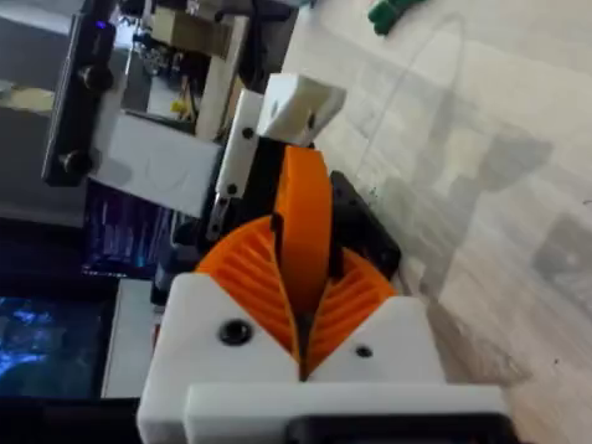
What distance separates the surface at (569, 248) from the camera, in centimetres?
27.6 centimetres
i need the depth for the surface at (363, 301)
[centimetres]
16.5 centimetres
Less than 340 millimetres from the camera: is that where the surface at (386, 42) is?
Nope
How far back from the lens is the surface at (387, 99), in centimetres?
51.3 centimetres
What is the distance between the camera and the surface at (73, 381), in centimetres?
340.7 centimetres
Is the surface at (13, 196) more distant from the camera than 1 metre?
Yep
